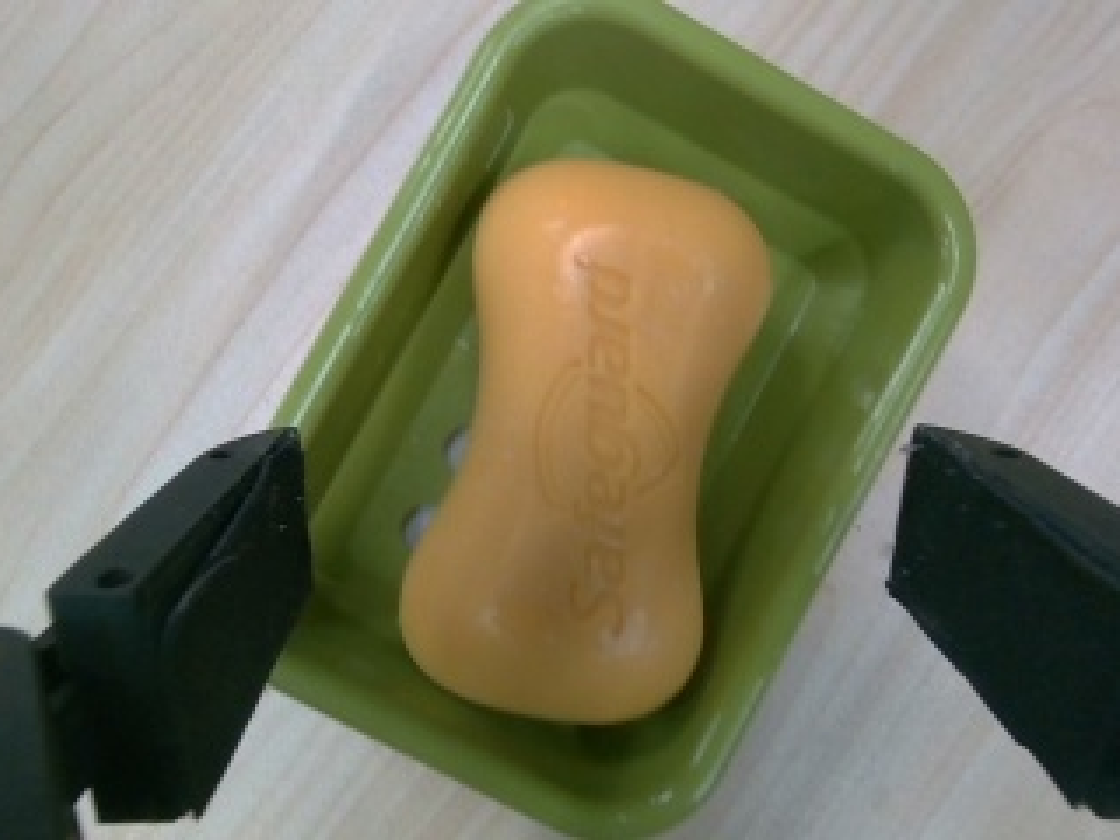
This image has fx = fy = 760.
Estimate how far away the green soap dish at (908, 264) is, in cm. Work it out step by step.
Physical size ≈ 13.0 cm
Edges: (417, 757), (771, 69)
Size in pixels = √((771 - 417)² + (757 - 69)²) = 774 px
Depth = focal length × physical size / size in pixels = 760 × 13.0 / 774 = 12.8 cm
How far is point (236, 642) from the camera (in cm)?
7.6
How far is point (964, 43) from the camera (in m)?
0.165
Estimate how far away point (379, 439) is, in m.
0.143
